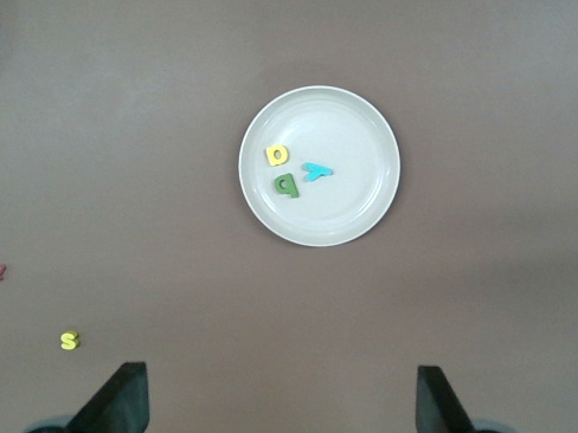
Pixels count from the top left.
Q: Would you say pixel (557, 20) is behind pixel (471, 363), depth-wise, from the camera's view?
A: no
Q: Distance between pixel (400, 172) and pixel (310, 418) please
Report lengths in centimeters. Answer in a sentence.
A: They're about 37.0 cm apart.
Q: How far away from the viewer does pixel (284, 140) sit in centimeters? Tell me briefly.
A: Close to 58.0 cm.
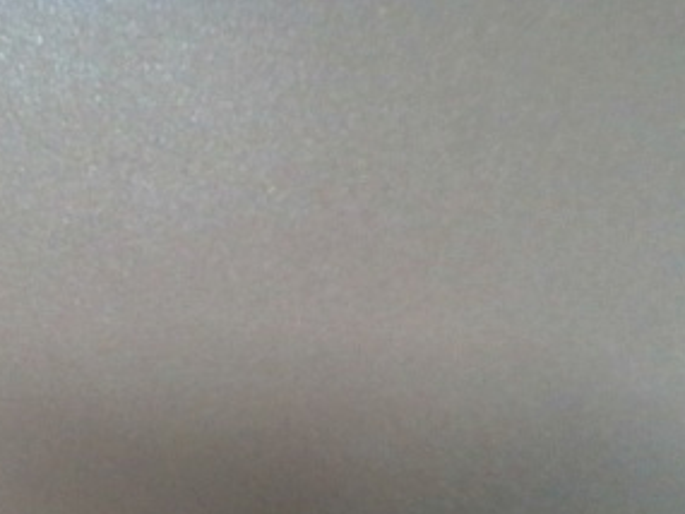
Q: Distance between pixel (505, 85) and pixel (407, 186) please
Report lengths in centimeters. Answer in a sentence.
A: They're about 2.1 cm apart.
Q: How far away from the viewer does pixel (193, 162) sit in centimeters? Tell me briefly.
A: Close to 14.4 cm.
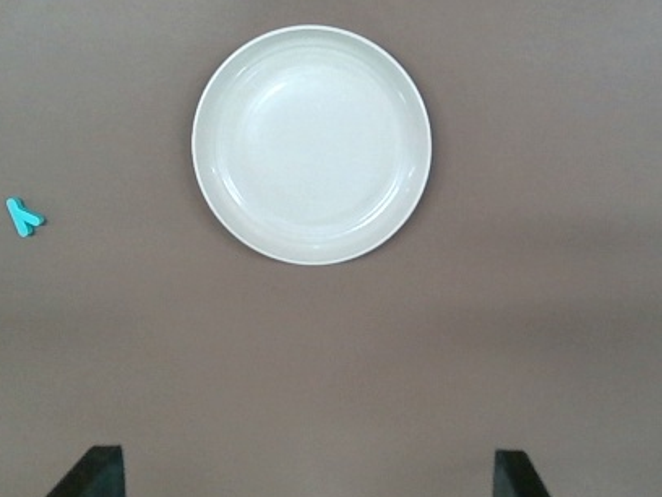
Q: Distance between pixel (440, 299) and pixel (226, 387) please
Report lengths in centimeters. Answer in a sentence.
A: They're about 21.9 cm apart.
Q: How far away from the viewer does pixel (599, 182) sit in centimeters? Tell me briefly.
A: Close to 54.5 cm.
